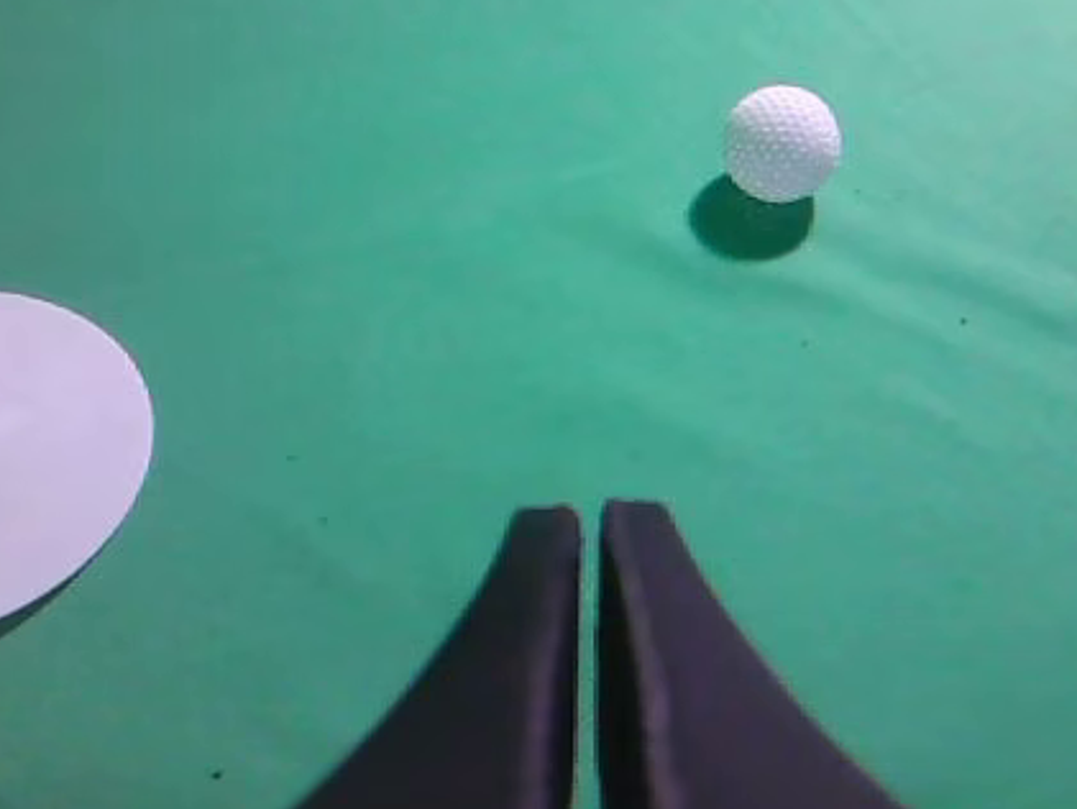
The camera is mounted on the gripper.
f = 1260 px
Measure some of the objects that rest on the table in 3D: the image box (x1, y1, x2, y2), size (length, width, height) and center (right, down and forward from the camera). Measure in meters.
- white golf ball: [724, 84, 842, 202], [0.036, 0.023, 0.041], [0.082, -0.082, 0.417] m

